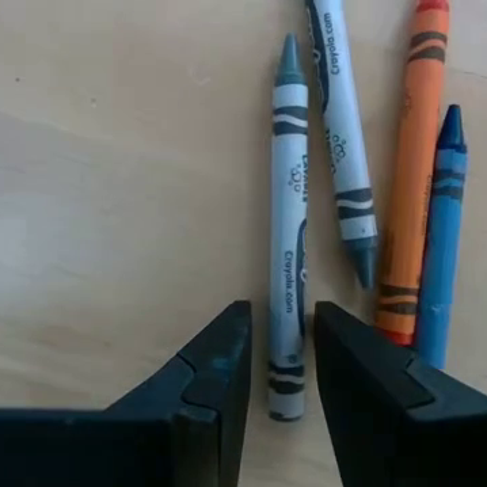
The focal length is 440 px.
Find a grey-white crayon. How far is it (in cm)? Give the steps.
Position in the image: (289, 88)
Opposite edges: (286, 419), (291, 34)
Apparent size = √((291 - 286)² + (419 - 34)²) = 385 px
Physical size ≈ 9.0 cm
Distance = focal length × physical size / apparent size = 440 × 9.0 / 385 = 10.3 cm
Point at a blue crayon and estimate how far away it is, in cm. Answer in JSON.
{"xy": [452, 158], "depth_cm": 10.2}
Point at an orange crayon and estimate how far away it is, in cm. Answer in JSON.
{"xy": [425, 65], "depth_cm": 10.1}
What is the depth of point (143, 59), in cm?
10.2
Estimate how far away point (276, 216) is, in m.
0.101
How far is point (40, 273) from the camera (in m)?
0.103
